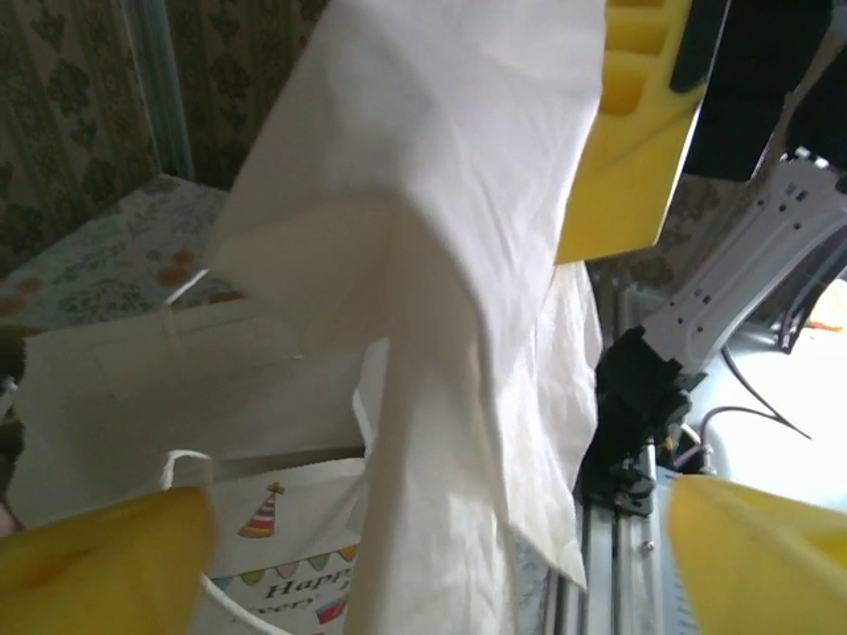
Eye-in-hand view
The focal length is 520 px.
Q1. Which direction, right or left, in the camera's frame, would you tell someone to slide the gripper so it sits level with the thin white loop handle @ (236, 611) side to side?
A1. Left

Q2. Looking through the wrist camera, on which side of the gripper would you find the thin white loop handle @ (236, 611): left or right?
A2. Left

